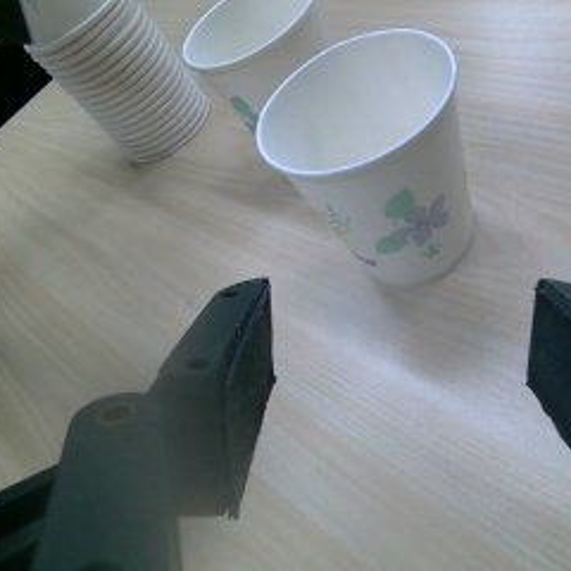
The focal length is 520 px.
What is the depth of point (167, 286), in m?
0.284
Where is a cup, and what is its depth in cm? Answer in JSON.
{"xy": [358, 122], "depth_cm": 21.0}
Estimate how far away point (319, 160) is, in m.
0.206
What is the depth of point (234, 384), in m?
0.078
